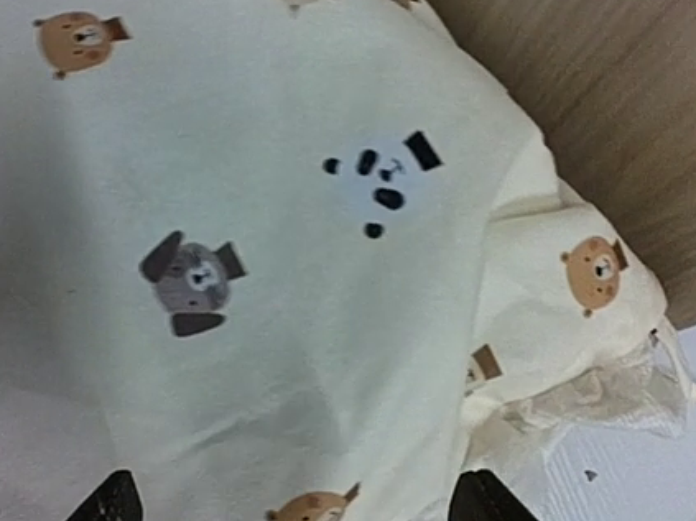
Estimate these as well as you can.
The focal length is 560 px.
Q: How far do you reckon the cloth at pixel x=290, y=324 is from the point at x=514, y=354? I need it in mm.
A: In the real scene, the cloth at pixel x=290, y=324 and the point at x=514, y=354 are separated by 84 millimetres, point to point.
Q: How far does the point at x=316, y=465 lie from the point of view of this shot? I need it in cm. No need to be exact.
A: From the viewpoint of this photo, the point at x=316, y=465 is 15 centimetres away.
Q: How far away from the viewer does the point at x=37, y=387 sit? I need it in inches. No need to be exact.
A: The point at x=37, y=387 appears at a camera distance of 5 inches.
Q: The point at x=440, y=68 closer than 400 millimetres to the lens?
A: yes
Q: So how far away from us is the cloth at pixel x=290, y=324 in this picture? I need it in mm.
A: The cloth at pixel x=290, y=324 sits 155 millimetres from the camera.
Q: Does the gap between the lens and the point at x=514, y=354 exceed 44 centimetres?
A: no
